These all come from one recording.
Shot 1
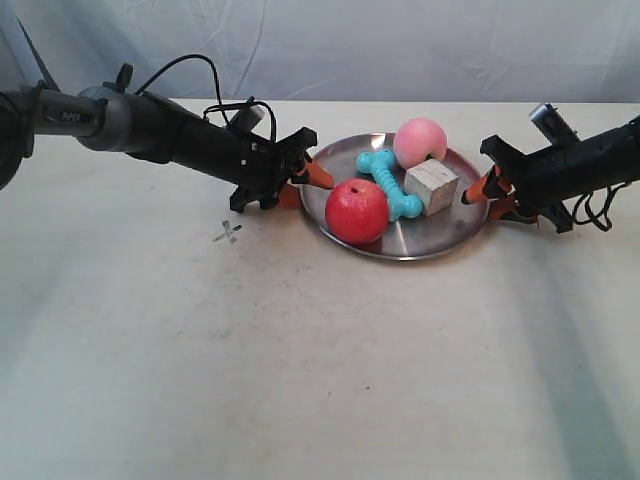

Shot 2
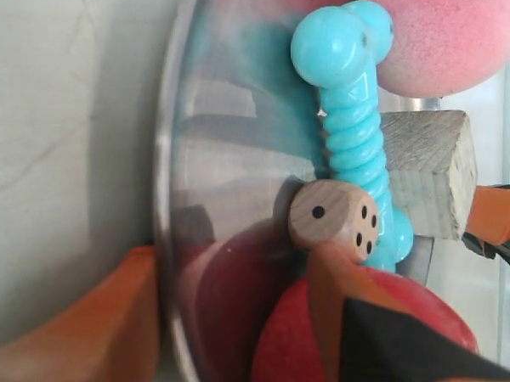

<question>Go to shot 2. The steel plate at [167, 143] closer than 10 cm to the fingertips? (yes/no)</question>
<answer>Yes</answer>
